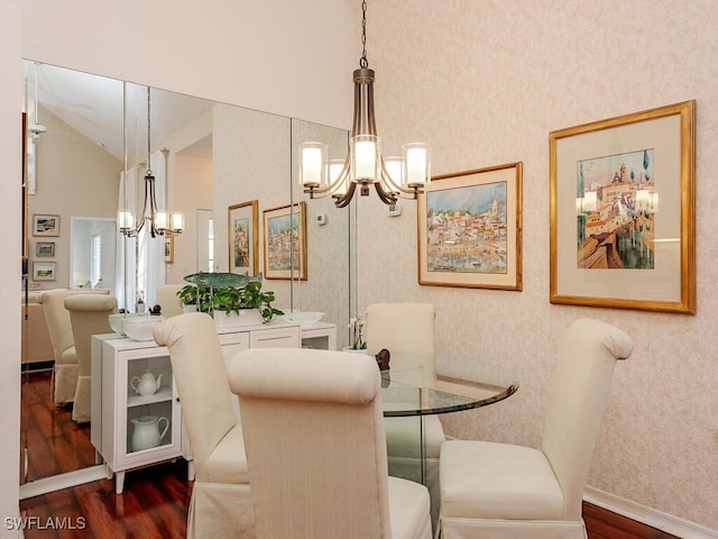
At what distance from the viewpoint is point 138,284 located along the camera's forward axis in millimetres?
2803

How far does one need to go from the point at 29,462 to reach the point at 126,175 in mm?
1644

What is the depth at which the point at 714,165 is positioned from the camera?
6.73 ft

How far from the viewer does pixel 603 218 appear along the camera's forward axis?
2.42 metres

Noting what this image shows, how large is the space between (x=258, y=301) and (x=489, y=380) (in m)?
1.66

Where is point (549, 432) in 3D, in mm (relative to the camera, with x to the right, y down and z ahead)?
(770, 661, 1903)

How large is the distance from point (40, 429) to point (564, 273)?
2.95 m

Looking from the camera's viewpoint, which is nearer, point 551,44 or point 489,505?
point 489,505

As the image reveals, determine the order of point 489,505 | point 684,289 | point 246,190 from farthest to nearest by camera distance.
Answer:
point 246,190, point 684,289, point 489,505

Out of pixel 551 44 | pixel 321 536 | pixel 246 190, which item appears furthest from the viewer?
pixel 246 190

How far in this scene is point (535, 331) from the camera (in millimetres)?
2736

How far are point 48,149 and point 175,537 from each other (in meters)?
2.09

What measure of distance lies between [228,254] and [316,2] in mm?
2071

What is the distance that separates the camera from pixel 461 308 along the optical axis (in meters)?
3.15

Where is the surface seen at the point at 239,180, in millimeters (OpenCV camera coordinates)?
(-841, -628, 3307)

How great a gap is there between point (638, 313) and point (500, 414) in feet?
3.45

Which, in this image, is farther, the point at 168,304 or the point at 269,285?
the point at 269,285

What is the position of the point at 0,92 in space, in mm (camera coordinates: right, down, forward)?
(-1446, -713, 1895)

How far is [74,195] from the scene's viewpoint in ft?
8.68

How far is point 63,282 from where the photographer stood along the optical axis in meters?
2.60

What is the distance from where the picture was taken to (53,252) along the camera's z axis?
2.58 metres

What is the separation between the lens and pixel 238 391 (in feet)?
3.82

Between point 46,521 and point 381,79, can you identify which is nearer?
point 46,521
